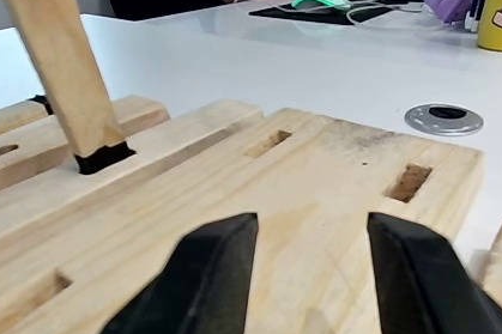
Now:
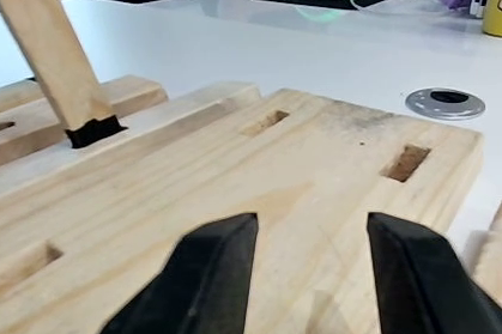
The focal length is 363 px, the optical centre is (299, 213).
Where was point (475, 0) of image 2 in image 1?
[469, 15]
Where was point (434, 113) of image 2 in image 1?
[433, 129]
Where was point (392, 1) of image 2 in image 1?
[387, 16]
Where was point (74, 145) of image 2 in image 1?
[83, 171]
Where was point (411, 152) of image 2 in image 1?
[413, 171]
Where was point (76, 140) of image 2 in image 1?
[85, 166]
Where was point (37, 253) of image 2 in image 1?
[46, 281]
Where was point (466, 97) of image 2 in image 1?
[464, 113]
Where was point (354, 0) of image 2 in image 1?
[350, 15]
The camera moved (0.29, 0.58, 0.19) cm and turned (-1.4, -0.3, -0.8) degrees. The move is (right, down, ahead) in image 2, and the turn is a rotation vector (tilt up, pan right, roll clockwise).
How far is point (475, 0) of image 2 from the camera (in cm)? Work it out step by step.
Match in image 1: (469, 15)
Lens distortion: small
With the camera's turn undone = (469, 15) rotated by (1.4, 0.3, 0.8) degrees = (477, 5)
Disparity in y = 5 - 0 = 5 px, too small to triangulate
Depth by eye: about 53.1 cm
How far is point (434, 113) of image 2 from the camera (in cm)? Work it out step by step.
Match in image 1: (433, 129)
Lens distortion: small
With the camera's turn undone = (433, 129) rotated by (1.4, 0.3, 0.8) degrees = (437, 121)
Disparity in y = 121 - 113 = 8 px, too small to triangulate
Depth by eye: about 26.7 cm
